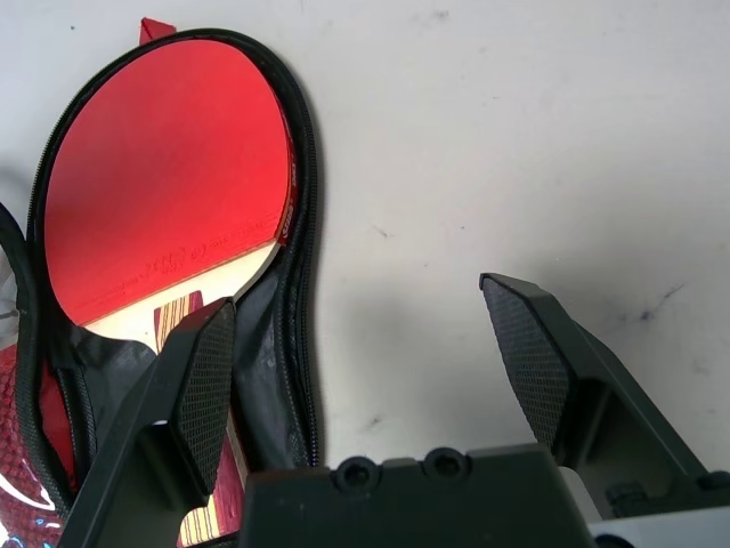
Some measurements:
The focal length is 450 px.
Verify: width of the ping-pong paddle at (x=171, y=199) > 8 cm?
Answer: Yes.
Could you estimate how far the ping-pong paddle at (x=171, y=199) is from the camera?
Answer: 22.7 cm.
